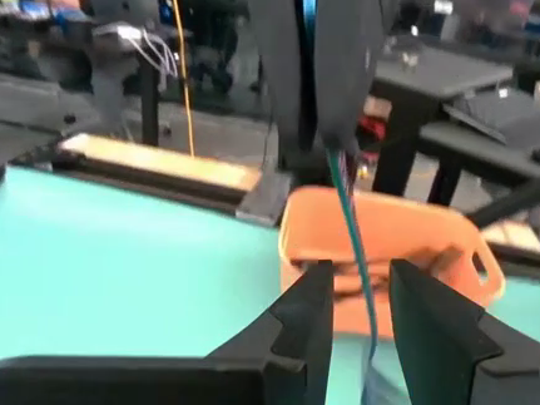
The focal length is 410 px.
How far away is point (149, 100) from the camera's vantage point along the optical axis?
6.897 feet

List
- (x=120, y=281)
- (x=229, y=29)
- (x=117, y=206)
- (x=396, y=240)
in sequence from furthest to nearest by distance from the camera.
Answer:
(x=229, y=29) → (x=117, y=206) → (x=396, y=240) → (x=120, y=281)

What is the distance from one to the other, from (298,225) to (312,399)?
377 mm

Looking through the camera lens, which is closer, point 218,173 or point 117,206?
point 117,206

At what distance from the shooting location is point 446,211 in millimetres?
434

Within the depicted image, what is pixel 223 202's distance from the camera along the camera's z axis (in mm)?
531

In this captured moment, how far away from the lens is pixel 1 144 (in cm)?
248.7

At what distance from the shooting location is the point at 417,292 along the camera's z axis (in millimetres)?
80

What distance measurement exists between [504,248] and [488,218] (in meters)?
0.11

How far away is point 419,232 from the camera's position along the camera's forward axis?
0.44 meters

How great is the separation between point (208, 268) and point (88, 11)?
6.582 feet

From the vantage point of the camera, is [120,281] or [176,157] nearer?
[120,281]

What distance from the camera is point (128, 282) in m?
0.41

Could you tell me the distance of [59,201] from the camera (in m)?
0.50

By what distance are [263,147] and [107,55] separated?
1177mm

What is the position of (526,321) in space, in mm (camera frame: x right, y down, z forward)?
(272, 127, 397)

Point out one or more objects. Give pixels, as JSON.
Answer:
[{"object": "fork", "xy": [352, 243]}]

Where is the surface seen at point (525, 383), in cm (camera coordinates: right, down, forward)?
(2.9, 2.1, 4.3)
